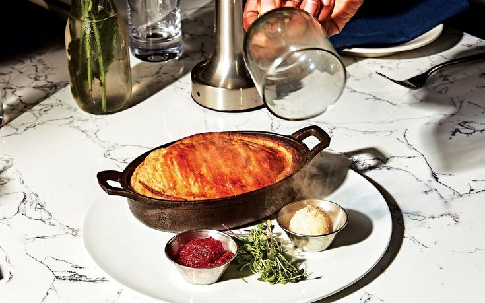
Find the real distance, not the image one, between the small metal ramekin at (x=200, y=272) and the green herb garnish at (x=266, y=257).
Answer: I'd say 7 centimeters.
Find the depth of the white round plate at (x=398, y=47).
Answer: About 135 centimeters from the camera.
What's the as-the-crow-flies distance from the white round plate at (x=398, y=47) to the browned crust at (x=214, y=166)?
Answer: Around 46 centimeters.
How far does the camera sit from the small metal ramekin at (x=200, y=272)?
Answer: 89 centimeters from the camera.
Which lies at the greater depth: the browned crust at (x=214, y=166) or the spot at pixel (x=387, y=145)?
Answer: The spot at pixel (x=387, y=145), by depth.
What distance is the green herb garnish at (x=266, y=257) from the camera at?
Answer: Somewhere near 92 centimeters.
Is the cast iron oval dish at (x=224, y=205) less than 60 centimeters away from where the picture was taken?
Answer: no
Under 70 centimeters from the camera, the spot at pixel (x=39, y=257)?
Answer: no
